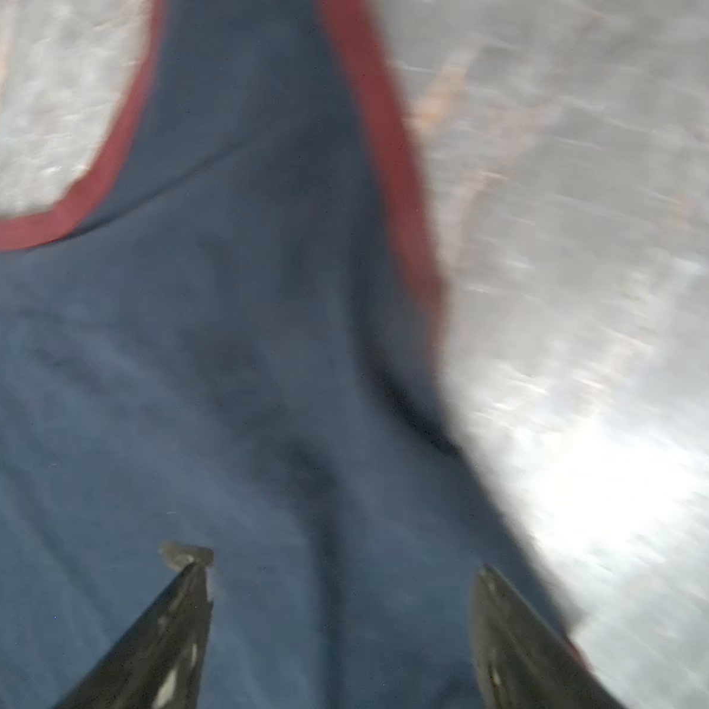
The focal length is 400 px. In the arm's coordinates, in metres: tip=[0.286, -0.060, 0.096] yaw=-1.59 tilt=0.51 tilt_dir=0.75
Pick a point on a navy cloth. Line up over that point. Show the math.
Navy cloth: pixel (104, 399)
Where the gripper would land: (408, 454)
Offset right in the image ≈ -0.178 m
Offset up in the image ≈ 0.011 m
Image right, in the arm's axes = (cos(yaw), sin(yaw)) = (cos(-1.59), sin(-1.59)) = (-0.019, -1.000)
Image up, in the arm's axes = (-sin(yaw), cos(yaw)) = (1.000, -0.019)
Move = offset right * image right + offset up * image up = -0.178 * (-0.019, -1.000) + 0.011 * (1.000, -0.019) = (0.014, 0.178) m
New position = tip + move = (0.286, -0.060) + (0.014, 0.178) = (0.300, 0.118) m
Distance to move = sqrt(0.014^2 + 0.178^2) = 0.179 m
Lined up already (within 0.02 m)? 0.179 >= 0.02, so no
